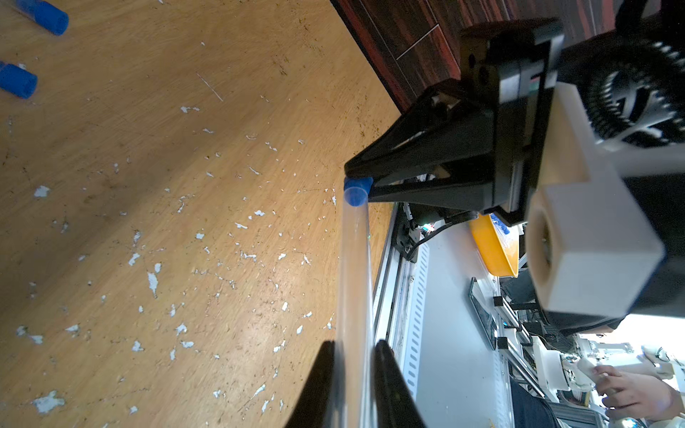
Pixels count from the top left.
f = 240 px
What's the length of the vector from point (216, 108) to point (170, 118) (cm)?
4.8 centimetres.
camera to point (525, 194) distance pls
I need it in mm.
137 millimetres.
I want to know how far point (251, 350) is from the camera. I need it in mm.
219 millimetres.
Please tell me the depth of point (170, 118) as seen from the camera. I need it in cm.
21.8 centimetres.
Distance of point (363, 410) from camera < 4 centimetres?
Nope.
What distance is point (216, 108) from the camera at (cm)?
25.4 centimetres.
